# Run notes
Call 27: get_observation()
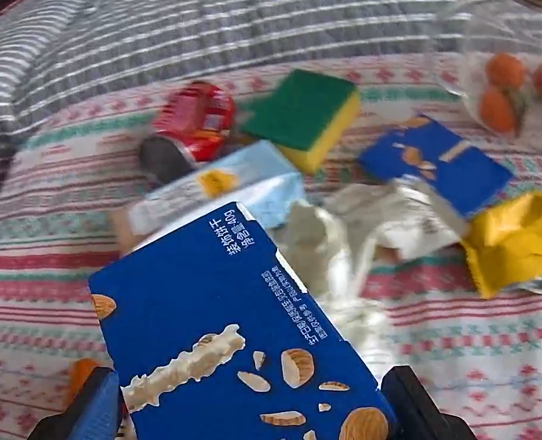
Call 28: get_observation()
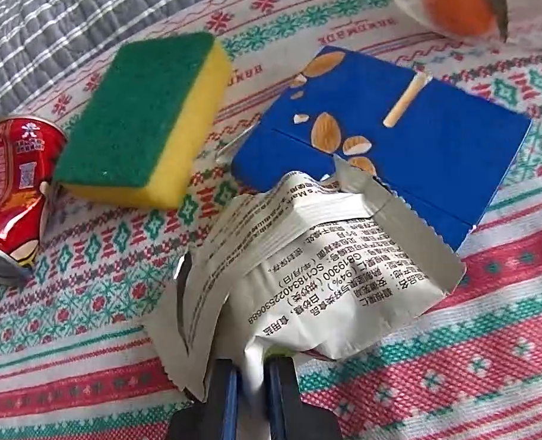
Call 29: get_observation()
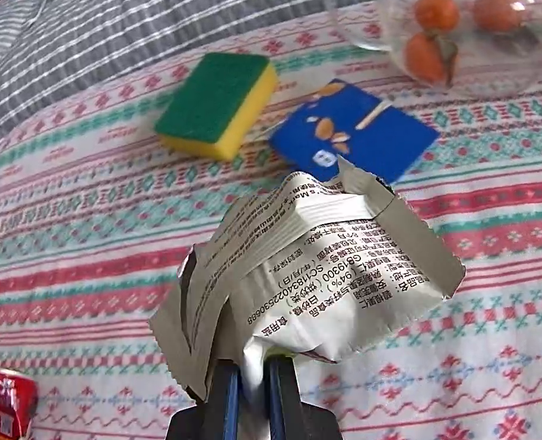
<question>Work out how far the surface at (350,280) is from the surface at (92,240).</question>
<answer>Around 24.2 centimetres, point to point.</answer>
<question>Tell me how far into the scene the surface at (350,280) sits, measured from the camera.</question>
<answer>The camera is 10.8 centimetres from the surface at (350,280).</answer>
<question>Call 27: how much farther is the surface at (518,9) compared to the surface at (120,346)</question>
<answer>Close to 12.8 centimetres.</answer>
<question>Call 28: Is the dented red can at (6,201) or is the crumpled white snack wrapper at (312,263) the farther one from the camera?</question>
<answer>The dented red can, by depth.</answer>
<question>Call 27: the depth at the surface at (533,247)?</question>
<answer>Roughly 21.6 centimetres from the viewpoint.</answer>
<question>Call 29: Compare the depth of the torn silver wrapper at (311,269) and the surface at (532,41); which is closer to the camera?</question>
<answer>The torn silver wrapper at (311,269) is closer.</answer>
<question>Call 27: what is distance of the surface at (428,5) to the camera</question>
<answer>Its depth is about 37.0 centimetres.</answer>
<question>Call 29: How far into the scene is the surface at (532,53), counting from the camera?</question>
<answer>I'd say 23.0 centimetres.</answer>
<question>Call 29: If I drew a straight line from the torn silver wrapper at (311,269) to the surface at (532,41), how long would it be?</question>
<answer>I get 23.9 centimetres.</answer>
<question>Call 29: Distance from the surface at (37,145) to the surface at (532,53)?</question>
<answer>About 44.3 centimetres, straight-line.</answer>
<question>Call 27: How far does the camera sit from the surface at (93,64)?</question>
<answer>About 42.9 centimetres from the camera.</answer>
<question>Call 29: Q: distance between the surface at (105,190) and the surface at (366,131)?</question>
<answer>Around 20.3 centimetres, point to point.</answer>
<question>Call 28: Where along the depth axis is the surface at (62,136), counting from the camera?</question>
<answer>Around 21.3 centimetres.</answer>
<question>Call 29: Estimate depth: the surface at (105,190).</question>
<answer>I'd estimate 31.8 centimetres.</answer>
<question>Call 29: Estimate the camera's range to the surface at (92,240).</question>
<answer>29.5 centimetres.</answer>
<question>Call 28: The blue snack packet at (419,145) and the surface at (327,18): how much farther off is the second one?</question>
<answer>Estimated 7.0 centimetres.</answer>
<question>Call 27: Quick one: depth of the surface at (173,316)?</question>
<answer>That's 11.2 centimetres.</answer>
